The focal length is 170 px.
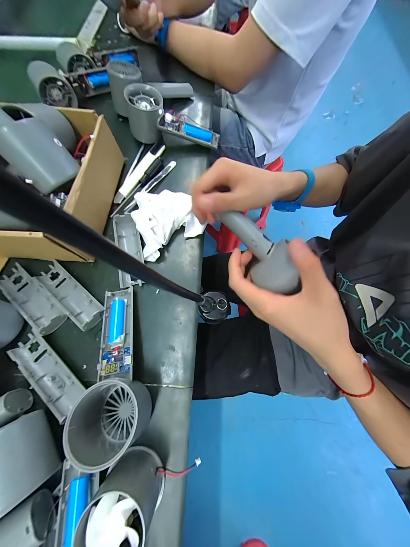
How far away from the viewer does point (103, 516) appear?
13.3cm

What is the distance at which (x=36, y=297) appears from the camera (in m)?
0.224

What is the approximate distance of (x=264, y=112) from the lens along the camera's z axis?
500 mm

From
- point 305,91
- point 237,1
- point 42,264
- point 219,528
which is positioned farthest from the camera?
point 237,1

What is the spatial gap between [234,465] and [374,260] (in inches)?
44.47

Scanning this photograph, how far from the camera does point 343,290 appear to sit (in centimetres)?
26.7

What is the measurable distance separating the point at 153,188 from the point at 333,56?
519mm

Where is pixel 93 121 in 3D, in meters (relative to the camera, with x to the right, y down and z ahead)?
(-0.156, -0.212, 0.244)

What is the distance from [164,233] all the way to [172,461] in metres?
0.261

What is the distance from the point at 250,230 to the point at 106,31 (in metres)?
0.686

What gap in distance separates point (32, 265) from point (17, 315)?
75 millimetres

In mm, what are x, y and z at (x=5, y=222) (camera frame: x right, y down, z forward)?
(-213, -55, 186)

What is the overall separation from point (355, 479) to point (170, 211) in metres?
1.207

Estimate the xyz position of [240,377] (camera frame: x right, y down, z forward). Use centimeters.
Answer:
(6.3, 18.7, 31.6)

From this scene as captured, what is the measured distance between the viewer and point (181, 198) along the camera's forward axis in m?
0.267

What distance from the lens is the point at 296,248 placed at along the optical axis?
0.544ft

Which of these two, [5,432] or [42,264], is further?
[42,264]

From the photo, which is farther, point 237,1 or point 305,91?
point 237,1

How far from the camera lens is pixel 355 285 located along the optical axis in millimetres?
250

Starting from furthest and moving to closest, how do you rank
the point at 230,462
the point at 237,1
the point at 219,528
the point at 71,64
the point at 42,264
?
1. the point at 237,1
2. the point at 230,462
3. the point at 219,528
4. the point at 71,64
5. the point at 42,264

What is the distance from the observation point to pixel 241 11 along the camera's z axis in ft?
4.226

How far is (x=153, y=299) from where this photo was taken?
231 mm

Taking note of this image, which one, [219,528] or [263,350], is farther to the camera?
[219,528]
